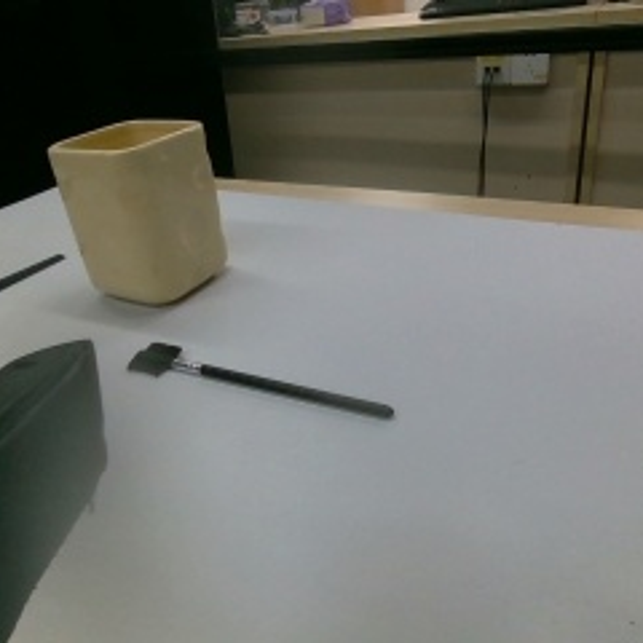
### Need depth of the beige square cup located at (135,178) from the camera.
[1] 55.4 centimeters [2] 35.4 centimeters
2

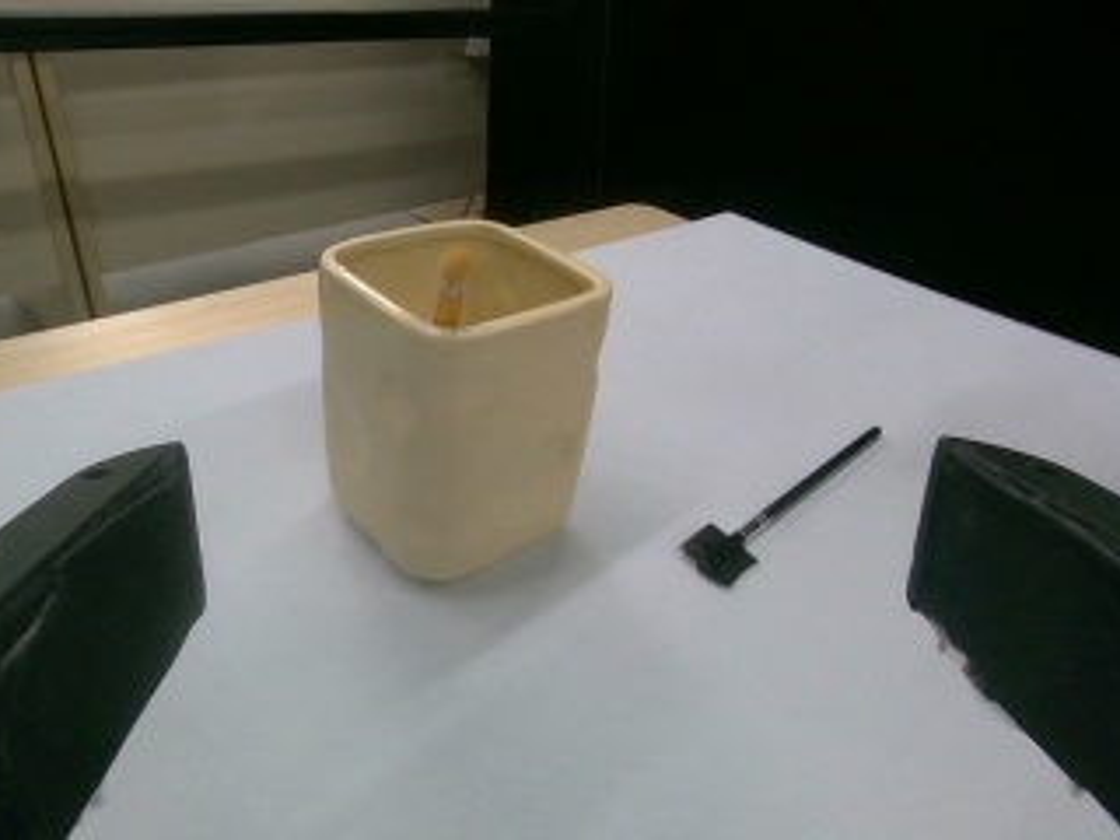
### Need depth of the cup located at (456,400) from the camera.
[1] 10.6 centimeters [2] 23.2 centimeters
2

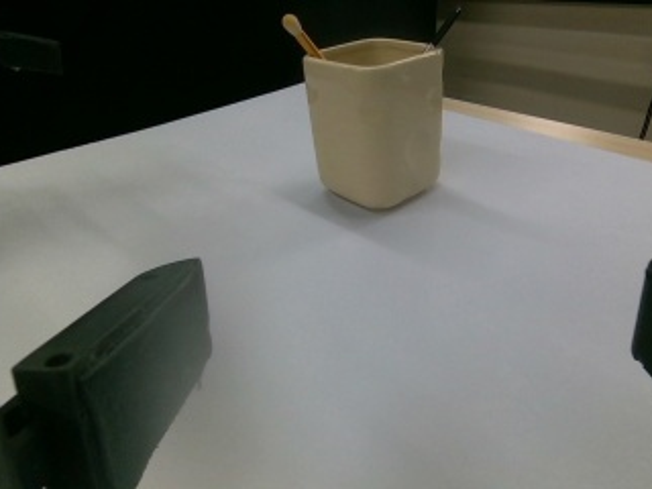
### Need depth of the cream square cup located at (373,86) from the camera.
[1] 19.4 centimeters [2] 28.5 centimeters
2

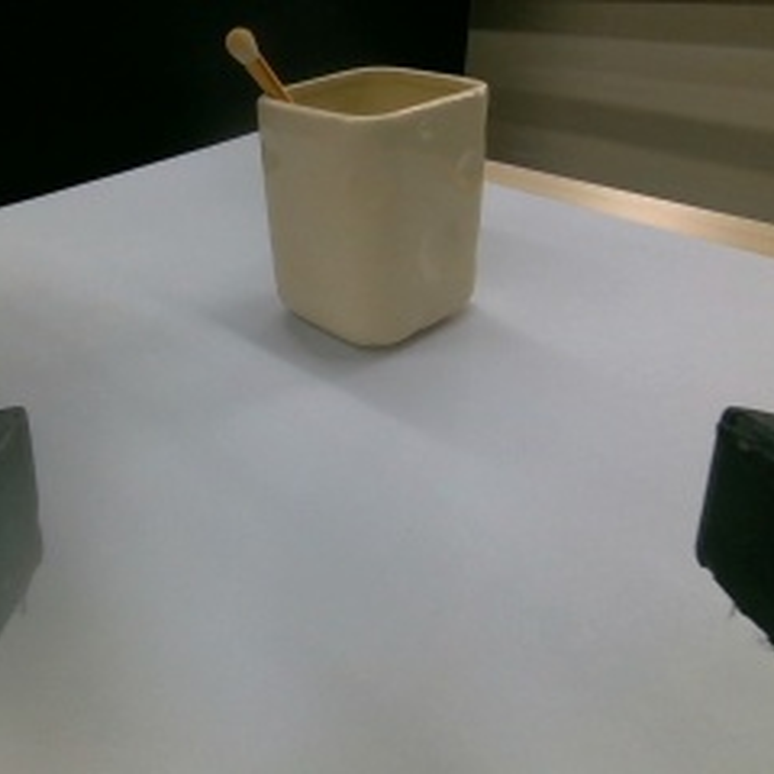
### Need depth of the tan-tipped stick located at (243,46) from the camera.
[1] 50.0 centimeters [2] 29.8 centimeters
2

